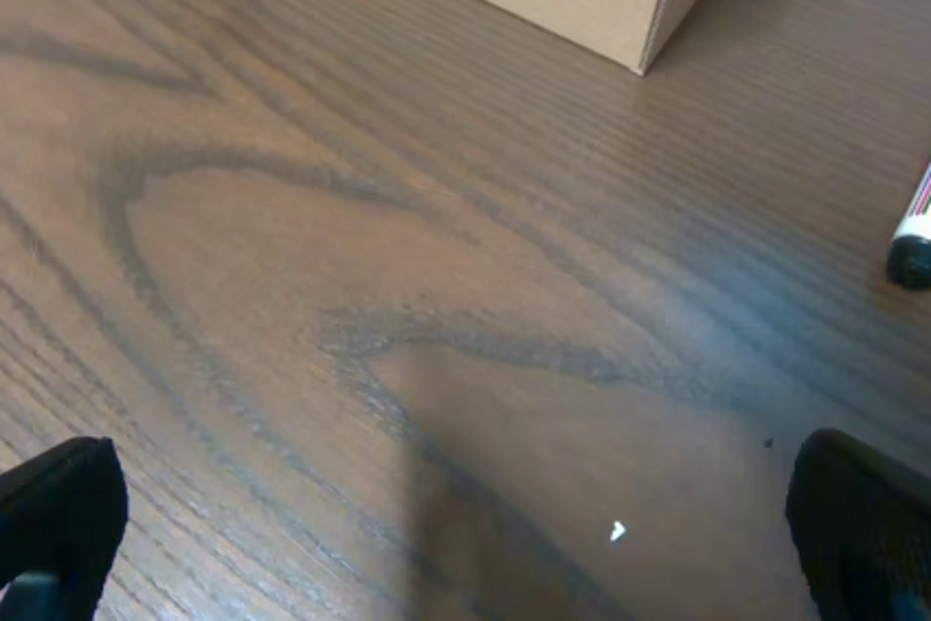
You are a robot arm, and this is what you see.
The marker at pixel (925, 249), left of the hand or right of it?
right
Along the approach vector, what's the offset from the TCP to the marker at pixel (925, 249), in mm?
around 101 mm
